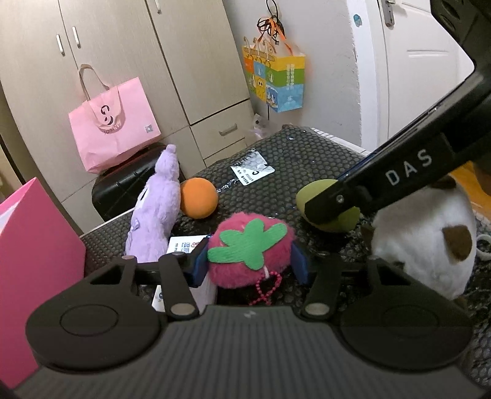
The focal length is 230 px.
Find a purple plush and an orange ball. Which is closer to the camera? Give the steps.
Purple plush: pixel (154, 218), depth ≈ 17.3 cm
Orange ball: pixel (198, 193), depth ≈ 20.9 cm
Compare the depths: 17.3 < 20.9
Closer to the camera: purple plush
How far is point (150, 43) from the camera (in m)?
0.732
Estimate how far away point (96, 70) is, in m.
0.657
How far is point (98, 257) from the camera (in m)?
0.213
